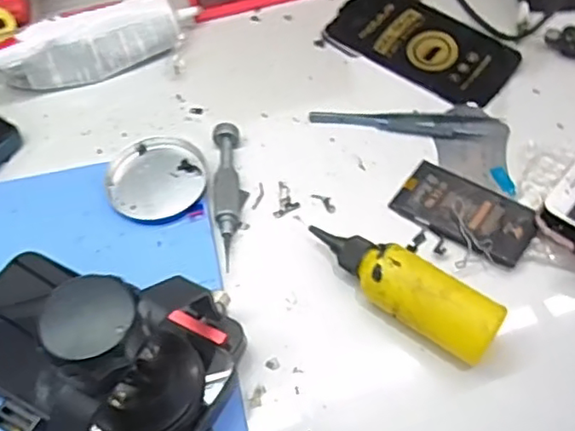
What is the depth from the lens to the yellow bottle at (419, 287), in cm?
34.4
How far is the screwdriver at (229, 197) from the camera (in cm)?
39.1
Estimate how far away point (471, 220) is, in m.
0.379
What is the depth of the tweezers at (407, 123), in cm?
42.6
